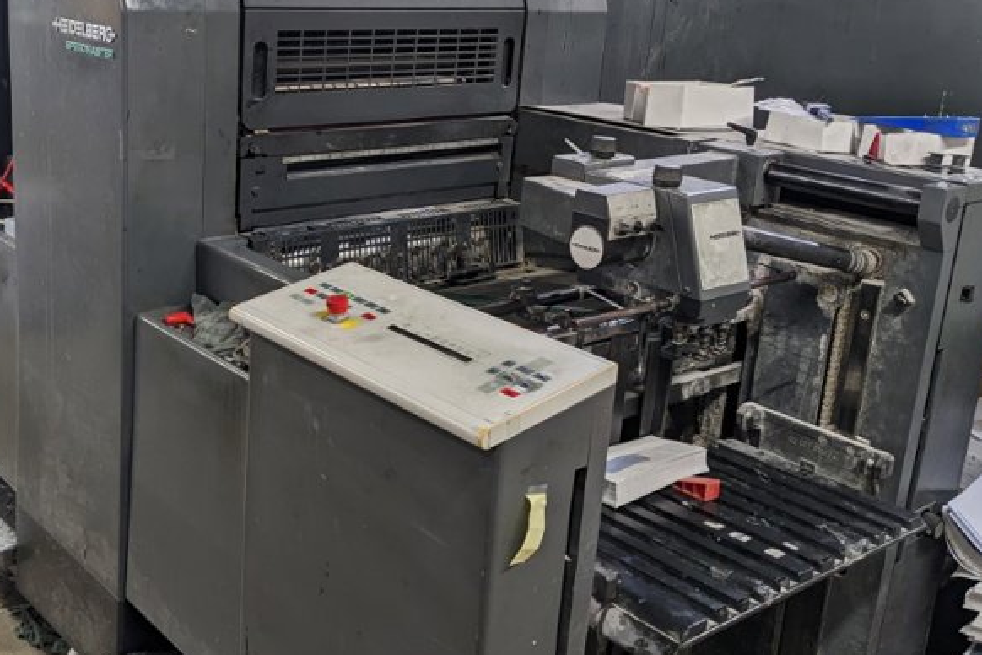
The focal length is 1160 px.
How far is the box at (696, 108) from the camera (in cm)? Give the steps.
Endpoints: (623, 105), (754, 105)
Actual span ≈ 34.2 cm
Apparent span = 754 − 623 = 131 px
Depth = focal length × actual span / apparent span = 1160 × 34.2 / 131 = 302.8 cm
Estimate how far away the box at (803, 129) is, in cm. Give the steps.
Endpoints: (762, 129), (856, 137)
Actual span ≈ 22.5 cm
Apparent span = √((856 − 762)² + (137 − 129)²) = 94 px
Depth = focal length × actual span / apparent span = 1160 × 22.5 / 94 = 277.7 cm
